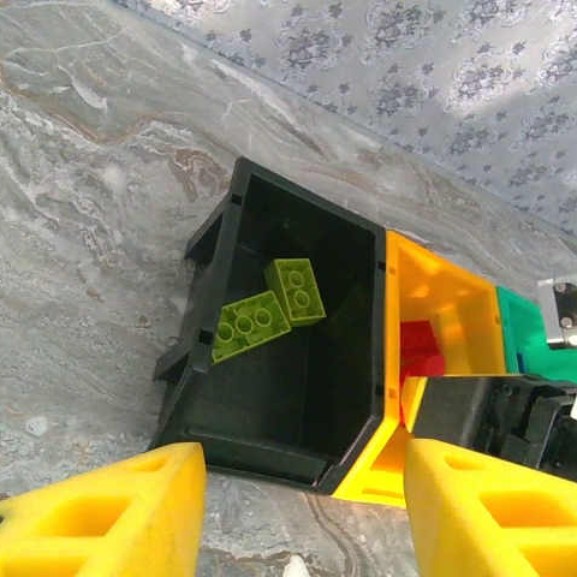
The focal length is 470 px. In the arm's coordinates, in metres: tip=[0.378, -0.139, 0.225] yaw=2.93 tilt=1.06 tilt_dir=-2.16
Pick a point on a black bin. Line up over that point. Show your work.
Black bin: pixel (287, 411)
Where the gripper would land: (87, 514)
Error right in the picture ~ 0.120 m
Error up in the picture ~ 0.069 m
Picture right, in the arm's axes = (cos(yaw), sin(yaw)) = (cos(2.93), sin(2.93)) = (-0.978, 0.210)
Picture up, in the arm's axes = (-sin(yaw), cos(yaw)) = (-0.210, -0.978)
Move = error right * picture right + error up * picture up = 0.120 * (-0.978, 0.210) + 0.069 * (-0.210, -0.978) = (-0.132, -0.042) m
New position = tip + move = (0.378, -0.139) + (-0.132, -0.042) = (0.246, -0.181) m
Length of the move = sqrt((-0.132)**2 + (-0.042)**2) = 0.139 m
Lined up before moving (within 0.02 m)? 0.139 >= 0.02, so no
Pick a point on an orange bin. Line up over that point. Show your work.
Orange bin: pixel (429, 289)
Where the gripper would land: (87, 514)
Error right in the picture ~ 0.224 m
Error up in the picture ~ 0.173 m
Picture right, in the arm's axes = (cos(yaw), sin(yaw)) = (cos(2.93), sin(2.93)) = (-0.978, 0.210)
Picture up, in the arm's axes = (-sin(yaw), cos(yaw)) = (-0.210, -0.978)
Move = error right * picture right + error up * picture up = 0.224 * (-0.978, 0.210) + 0.173 * (-0.210, -0.978) = (-0.255, -0.122) m
New position = tip + move = (0.378, -0.139) + (-0.255, -0.122) = (0.123, -0.261) m
Length of the move = sqrt((-0.255)**2 + (-0.122)**2) = 0.283 m
Lined up before moving (within 0.02 m)? 0.283 >= 0.02, so no
